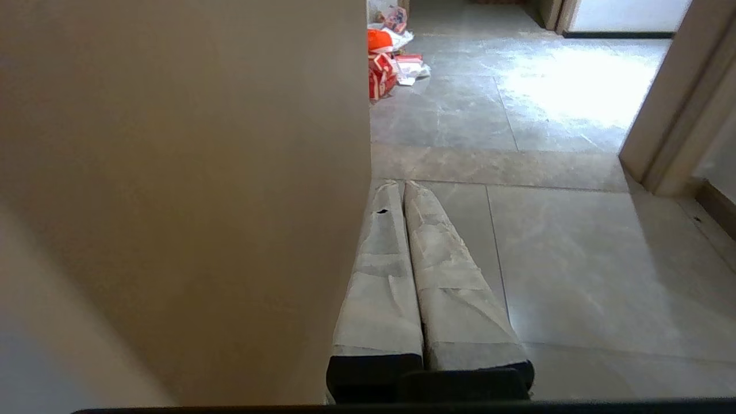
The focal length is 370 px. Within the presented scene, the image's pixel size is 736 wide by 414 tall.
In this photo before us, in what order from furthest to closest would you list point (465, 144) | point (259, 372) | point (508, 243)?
point (465, 144) > point (508, 243) > point (259, 372)

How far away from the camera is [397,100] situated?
185.1cm

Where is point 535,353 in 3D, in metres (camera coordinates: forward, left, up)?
(0.815, -0.364, -0.306)

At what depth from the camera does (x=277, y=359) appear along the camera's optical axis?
43.4 cm

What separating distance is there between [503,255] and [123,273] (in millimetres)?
992

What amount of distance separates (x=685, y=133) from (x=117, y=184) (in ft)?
4.645

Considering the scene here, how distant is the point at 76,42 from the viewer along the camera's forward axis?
0.157 metres

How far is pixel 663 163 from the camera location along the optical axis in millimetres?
1179

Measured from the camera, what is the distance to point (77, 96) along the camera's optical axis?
0.159 metres

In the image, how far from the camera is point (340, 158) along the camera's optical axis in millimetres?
744

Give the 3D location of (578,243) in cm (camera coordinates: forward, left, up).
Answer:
(107.0, -60.2, -8.6)

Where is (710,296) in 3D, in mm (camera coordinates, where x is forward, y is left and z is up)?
(917, -843, -205)

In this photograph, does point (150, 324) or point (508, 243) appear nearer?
point (150, 324)

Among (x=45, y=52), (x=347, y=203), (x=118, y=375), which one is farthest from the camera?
(x=347, y=203)

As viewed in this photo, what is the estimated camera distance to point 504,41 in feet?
8.389

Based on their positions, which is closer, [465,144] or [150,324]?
[150,324]

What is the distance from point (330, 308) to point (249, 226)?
0.413 metres

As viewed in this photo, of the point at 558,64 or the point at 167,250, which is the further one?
the point at 558,64

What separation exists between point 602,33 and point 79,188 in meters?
3.193

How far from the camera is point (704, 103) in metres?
1.033

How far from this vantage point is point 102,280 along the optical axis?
0.180m

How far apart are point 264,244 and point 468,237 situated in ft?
2.718

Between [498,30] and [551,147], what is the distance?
68.29 inches
